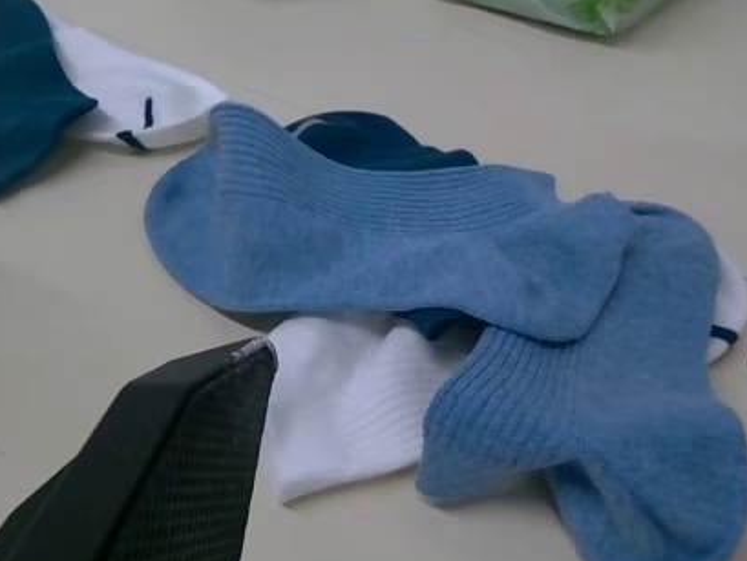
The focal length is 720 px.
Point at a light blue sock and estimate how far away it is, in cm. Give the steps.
Position in the image: (614, 410)
Edges: (507, 331), (746, 449)
Size in the image = √((746 − 507)² + (449 − 331)²) = 267 px
Actual size ≈ 8.1 cm
Depth = focal length × actual size ÷ size in the image = 720 × 8.1 ÷ 267 = 21.8 cm
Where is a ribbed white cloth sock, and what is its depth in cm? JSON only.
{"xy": [156, 106], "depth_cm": 36.4}
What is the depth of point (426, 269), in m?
0.26
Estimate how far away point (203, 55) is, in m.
0.42
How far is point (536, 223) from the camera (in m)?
0.28
